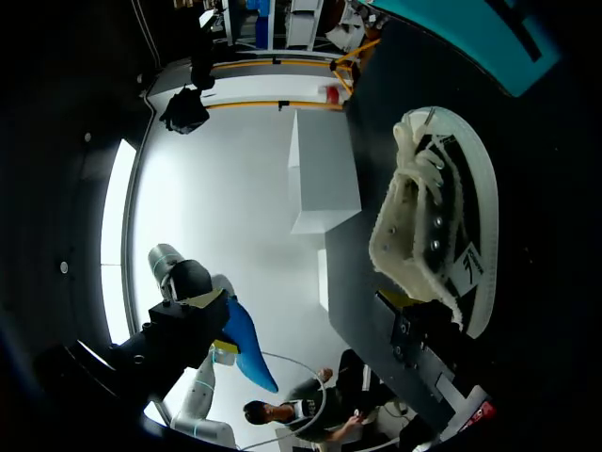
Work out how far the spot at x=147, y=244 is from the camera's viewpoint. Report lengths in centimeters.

151 centimeters

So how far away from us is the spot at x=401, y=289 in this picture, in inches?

11 inches

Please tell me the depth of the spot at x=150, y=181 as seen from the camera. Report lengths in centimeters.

161 centimeters

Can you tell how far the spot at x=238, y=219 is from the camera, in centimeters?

164 centimeters

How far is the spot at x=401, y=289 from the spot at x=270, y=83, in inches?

91 inches

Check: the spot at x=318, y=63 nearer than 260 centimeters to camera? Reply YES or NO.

YES

